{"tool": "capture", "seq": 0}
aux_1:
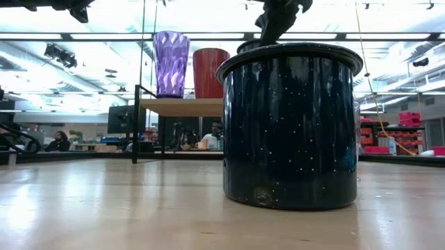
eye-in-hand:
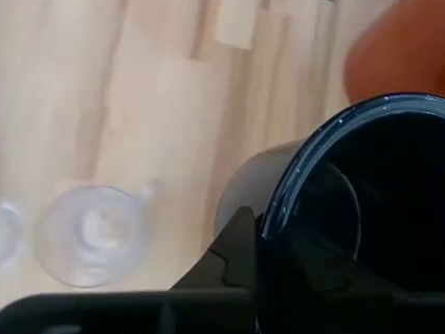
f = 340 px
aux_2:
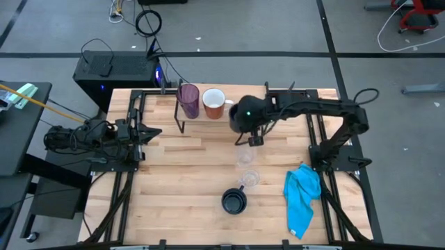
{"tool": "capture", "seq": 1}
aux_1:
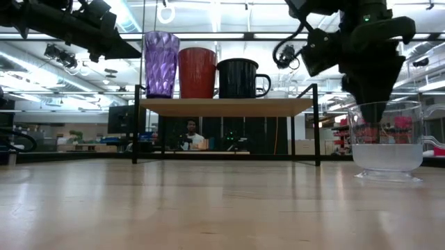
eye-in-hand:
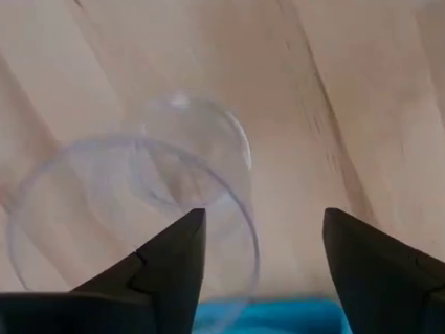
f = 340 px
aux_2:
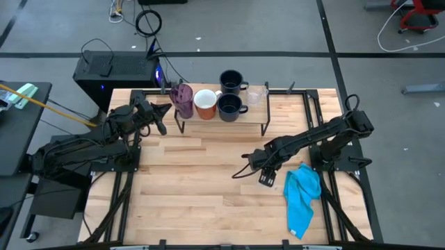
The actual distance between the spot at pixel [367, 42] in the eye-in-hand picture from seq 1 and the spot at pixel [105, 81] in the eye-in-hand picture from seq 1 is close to twelve centimetres.
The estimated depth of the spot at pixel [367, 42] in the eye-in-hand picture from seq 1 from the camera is fifteen centimetres.
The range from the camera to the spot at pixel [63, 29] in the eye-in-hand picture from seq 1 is fifteen centimetres.
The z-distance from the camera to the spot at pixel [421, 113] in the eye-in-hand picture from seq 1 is fifteen centimetres.
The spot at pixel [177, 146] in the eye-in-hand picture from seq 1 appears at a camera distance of seventeen centimetres.
